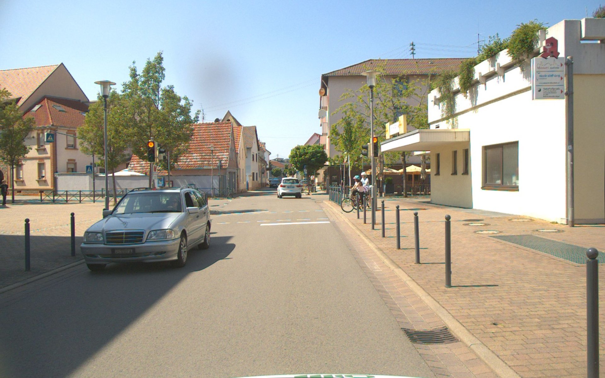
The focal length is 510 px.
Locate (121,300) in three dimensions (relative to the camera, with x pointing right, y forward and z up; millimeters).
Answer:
(-2459, 6735, -1444)

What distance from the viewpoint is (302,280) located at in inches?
307

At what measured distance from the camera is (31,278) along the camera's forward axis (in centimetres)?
835

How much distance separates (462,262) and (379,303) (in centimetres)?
301

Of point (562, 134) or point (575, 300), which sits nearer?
point (575, 300)

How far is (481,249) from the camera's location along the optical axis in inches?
404

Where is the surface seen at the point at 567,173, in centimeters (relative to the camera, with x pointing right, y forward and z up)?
(709, 1390, 34)

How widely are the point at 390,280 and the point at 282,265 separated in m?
2.17

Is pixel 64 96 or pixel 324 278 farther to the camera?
pixel 64 96

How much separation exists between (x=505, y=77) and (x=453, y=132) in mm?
3696

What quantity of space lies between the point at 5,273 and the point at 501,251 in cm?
901

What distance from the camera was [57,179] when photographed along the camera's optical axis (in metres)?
54.3

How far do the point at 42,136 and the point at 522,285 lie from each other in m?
58.3

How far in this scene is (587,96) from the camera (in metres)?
13.9

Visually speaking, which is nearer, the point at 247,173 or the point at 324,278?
the point at 324,278

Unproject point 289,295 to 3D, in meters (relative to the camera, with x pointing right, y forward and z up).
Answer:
(-0.24, 6.93, -1.42)

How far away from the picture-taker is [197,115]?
2691 cm

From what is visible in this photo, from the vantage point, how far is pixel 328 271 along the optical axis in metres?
8.61

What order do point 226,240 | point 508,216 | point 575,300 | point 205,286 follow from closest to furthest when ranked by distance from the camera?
point 575,300 → point 205,286 → point 226,240 → point 508,216

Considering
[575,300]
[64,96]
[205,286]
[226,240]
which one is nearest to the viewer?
[575,300]

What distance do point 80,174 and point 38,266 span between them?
153 ft

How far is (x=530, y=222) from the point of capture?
14.5 meters

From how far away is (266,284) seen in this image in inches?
301
